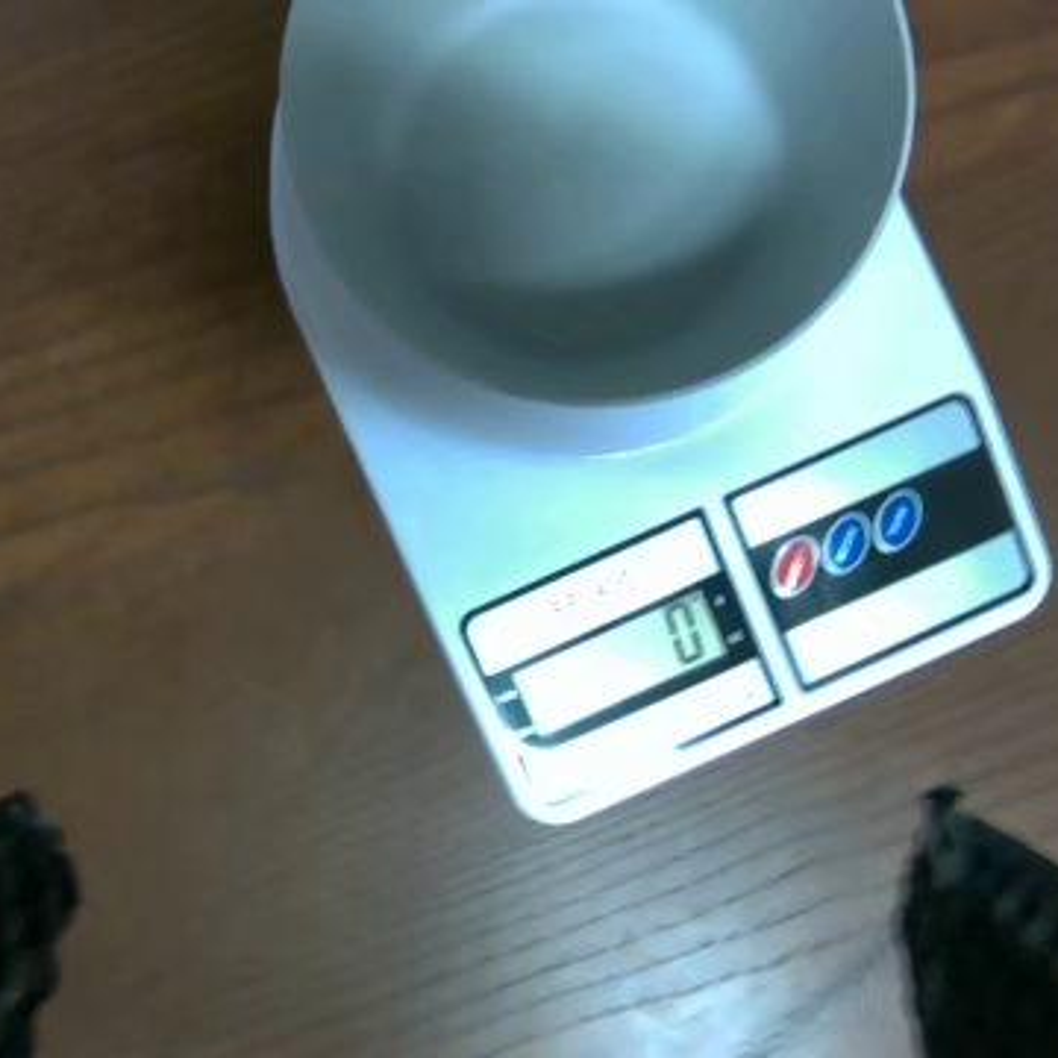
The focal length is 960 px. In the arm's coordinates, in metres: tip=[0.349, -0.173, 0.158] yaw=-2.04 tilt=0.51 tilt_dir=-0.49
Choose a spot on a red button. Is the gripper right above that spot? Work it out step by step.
Red button: at (794, 562)
Spot straight below the gripper: (482, 693)
Gap right in the image ≈ 0.078 m
Gap up in the image ≈ 0.034 m
Image right, in the arm's axes = (cos(yaw), sin(yaw)) = (cos(-2.04), sin(-2.04)) = (-0.452, -0.892)
Image up, in the arm's axes = (-sin(yaw), cos(yaw)) = (0.892, -0.452)
Move = gap right × image right + gap up × image up = 0.078 × (-0.452, -0.892) + 0.034 × (0.892, -0.452) = (-0.005, -0.085) m
New position = tip + move = (0.349, -0.173) + (-0.005, -0.085) = (0.344, -0.258) m
Length of the move = √((-0.005)² + (-0.085)²) = 0.085 m
Lined up (within 0.02 m)? 0.085 ≥ 0.02, so no
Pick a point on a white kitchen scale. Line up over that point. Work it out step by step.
White kitchen scale: at (703, 556)
Spot straight below the gripper: (482, 693)
Gap right in the image ≈ 0.055 m
Gap up in the image ≈ 0.035 m
Image right, in the arm's axes = (cos(yaw), sin(yaw)) = (cos(-2.04), sin(-2.04)) = (-0.452, -0.892)
Image up, in the arm's axes = (-sin(yaw), cos(yaw)) = (0.892, -0.452)
Move = gap right × image right + gap up × image up = 0.055 × (-0.452, -0.892) + 0.035 × (0.892, -0.452) = (0.006, -0.065) m
New position = tip + move = (0.349, -0.173) + (0.006, -0.065) = (0.355, -0.238) m
Length of the move = √(0.006² + (-0.065)²) = 0.065 m
Lined up to begin with (within 0.02 m)? 0.065 ≥ 0.02, so no
